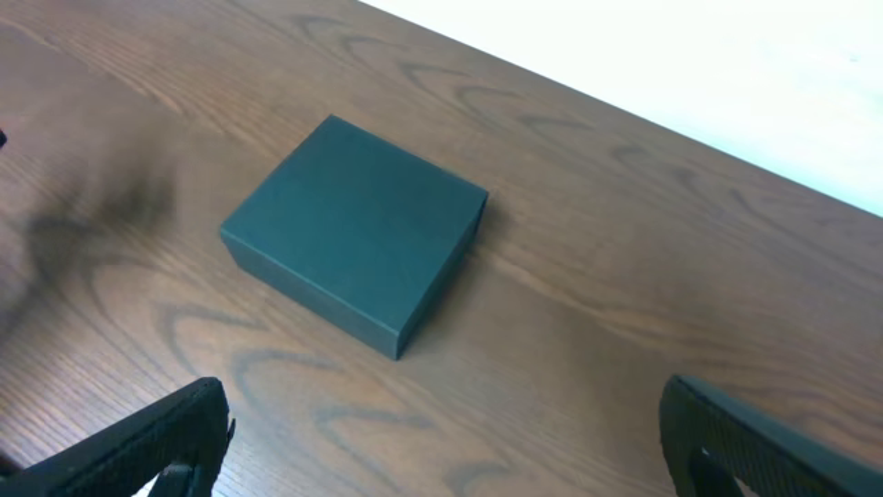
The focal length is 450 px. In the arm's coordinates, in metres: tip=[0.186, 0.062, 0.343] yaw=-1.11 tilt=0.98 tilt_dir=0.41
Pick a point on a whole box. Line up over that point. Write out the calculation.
Whole box: pixel (356, 236)
Going straight down, the gripper lands at: (408, 492)
Offset right in the image ≈ -0.060 m
Offset up in the image ≈ 0.210 m
Image right, in the arm's axes = (cos(yaw), sin(yaw)) = (cos(-1.11), sin(-1.11)) = (0.445, -0.896)
Image up, in the arm's axes = (-sin(yaw), cos(yaw)) = (0.896, 0.445)
Move = offset right · image right + offset up · image up = -0.060 · (0.445, -0.896) + 0.210 · (0.896, 0.445) = (0.161, 0.147) m
New position = tip + move = (0.186, 0.062) + (0.161, 0.147) = (0.347, 0.209) m
Length of the move = √(0.161² + 0.147²) = 0.218 m
Lined up before moving (within 0.02 m)? 0.218 ≥ 0.02, so no
